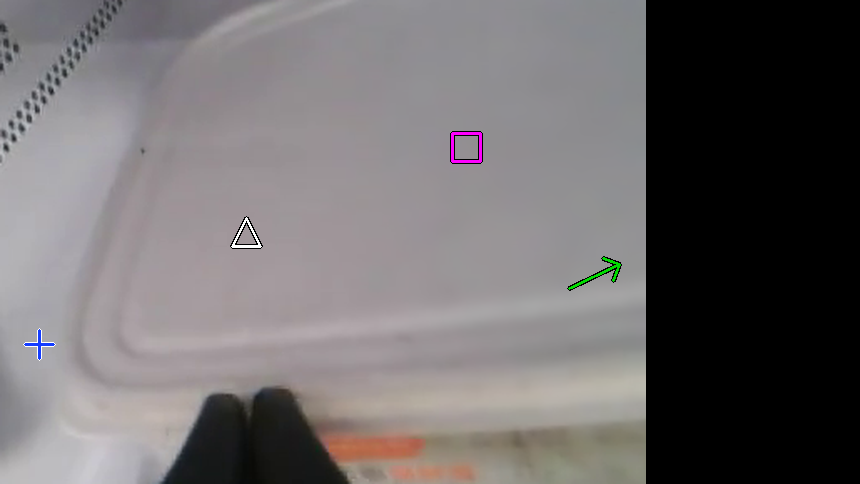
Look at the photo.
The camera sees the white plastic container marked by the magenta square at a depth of 16 centimetres.
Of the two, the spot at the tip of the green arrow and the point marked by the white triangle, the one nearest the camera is the spot at the tip of the green arrow.
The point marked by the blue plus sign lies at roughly 23 centimetres from the camera.
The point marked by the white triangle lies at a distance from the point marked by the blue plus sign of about 10 centimetres.
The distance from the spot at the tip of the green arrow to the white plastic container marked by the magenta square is 4 centimetres.
